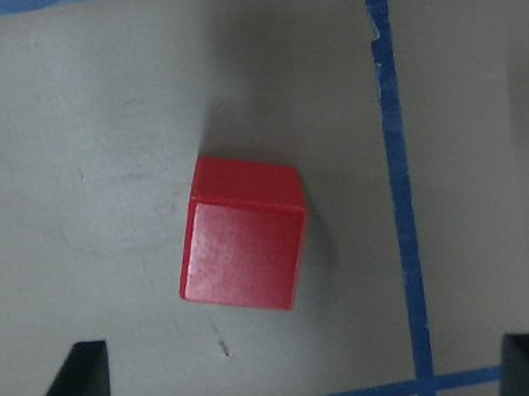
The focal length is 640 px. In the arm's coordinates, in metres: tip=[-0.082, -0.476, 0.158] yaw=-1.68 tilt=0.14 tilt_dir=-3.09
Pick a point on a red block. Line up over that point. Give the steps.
Red block: pixel (248, 209)
Spot straight below the gripper: (274, 185)
Gap right in the picture ≈ -0.012 m
Gap up in the picture ≈ -0.004 m
Picture right, in the arm's axes = (cos(yaw), sin(yaw)) = (cos(-1.68), sin(-1.68)) = (-0.109, -0.994)
Picture up, in the arm's axes = (-sin(yaw), cos(yaw)) = (0.994, -0.109)
Move = gap right × picture right + gap up × picture up = -0.012 × (-0.109, -0.994) + (-0.004) × (0.994, -0.109) = (-0.003, 0.012) m
New position = tip + move = (-0.082, -0.476) + (-0.003, 0.012) = (-0.085, -0.464) m
Length of the move = √((-0.003)² + 0.012²) = 0.012 m
Lined up before the move (within 0.02 m)? 0.012 < 0.02, so yes
